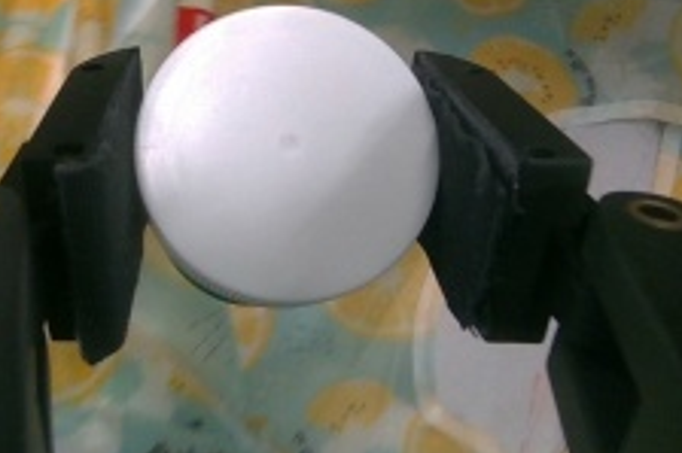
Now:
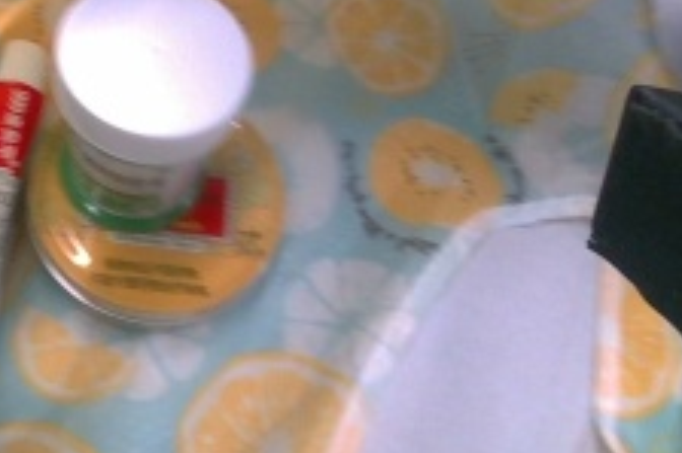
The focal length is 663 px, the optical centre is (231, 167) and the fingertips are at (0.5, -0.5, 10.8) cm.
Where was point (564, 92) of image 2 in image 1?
[635, 14]
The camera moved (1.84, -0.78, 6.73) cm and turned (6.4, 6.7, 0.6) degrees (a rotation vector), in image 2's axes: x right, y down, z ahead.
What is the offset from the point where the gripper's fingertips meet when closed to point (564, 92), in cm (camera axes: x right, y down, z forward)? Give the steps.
Match in image 1: (635, 14)
Lens distortion: small
Without the rotation = (635, 14) rotated by (-6.4, -6.7, -0.6) degrees = (528, 94)
Shift in x = 528 - 564 = -36 px
Pixels from centre = 528 - 231 = 297 px
Depth = (focal length * move right - pixels from centre * move ahead) / shift = (663 * 1.84 - 297 * 6.73) / (-36) = (1219.92 - 1998.81) / (-36) = -778.89 / (-36) = 21.6 cm
Right of the camera = (x - centre x) * depth / focal length = (564 - 231) * 21.6 / 663 = 10.8 cm
Down from the camera = (y - centre y) * depth / focal length = (92 - 167) * 21.6 / 663 = -2.4 cm
From the fingertips = (right, down, depth) - fingertips = (10.8, -2.4, 21.6) - (0.5, -0.5, 10.8) = (10.3, -1.9, 10.8) cm
Is that point where the fingertips would close? no
